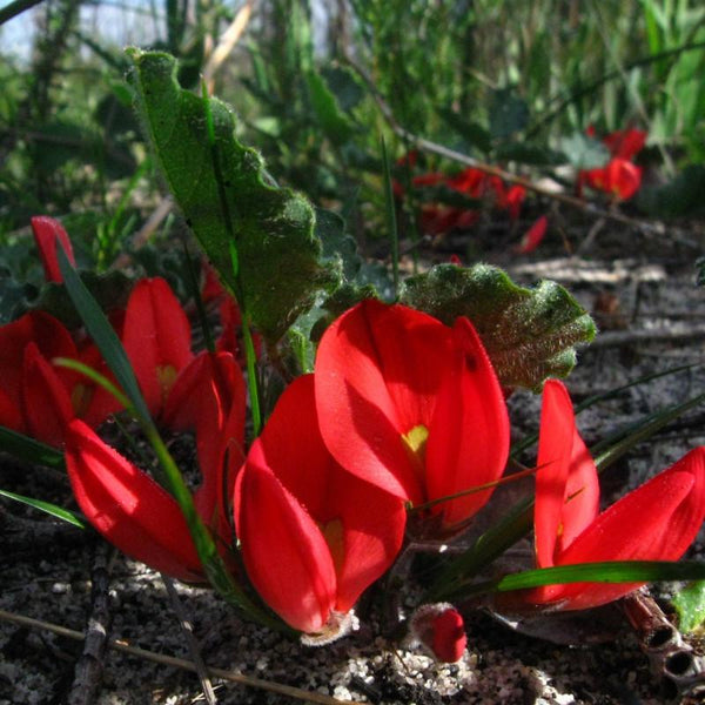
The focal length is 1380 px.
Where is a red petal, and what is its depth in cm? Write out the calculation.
Location: (333, 495)
Endpoints: (279, 401), (377, 577)
Size in the image = √((377 − 279)² + (577 − 401)²) = 201 px
Real size ≈ 2.0 cm
Depth = focal length × real size / size in the image = 1380 × 2.0 / 201 = 13.7 cm
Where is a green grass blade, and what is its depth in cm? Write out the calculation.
Location: (102, 335)
Endpoints: (56, 248), (148, 418)
Size in the image = √((148 − 56)² + (418 − 248)²) = 193 px
Real size ≈ 1.9 cm
Depth = focal length × real size / size in the image = 1380 × 1.9 / 193 = 13.6 cm
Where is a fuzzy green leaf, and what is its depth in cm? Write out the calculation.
Location: (232, 199)
Endpoints: (133, 48), (302, 311)
Size in the image = √((302 − 133)² + (311 − 48)²) = 313 px
Real size ≈ 3.2 cm
Depth = focal length × real size / size in the image = 1380 × 3.2 / 313 = 14.1 cm
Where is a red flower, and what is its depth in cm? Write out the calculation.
Location: (310, 521)
Endpoints: (284, 391), (334, 636)
Size in the image = √((334 − 284)² + (636 − 391)²) = 250 px
Real size ≈ 2.5 cm
Depth = focal length × real size / size in the image = 1380 × 2.5 / 250 = 13.8 cm
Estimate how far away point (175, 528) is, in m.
0.139
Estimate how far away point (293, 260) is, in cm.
14.6
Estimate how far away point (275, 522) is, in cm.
12.9
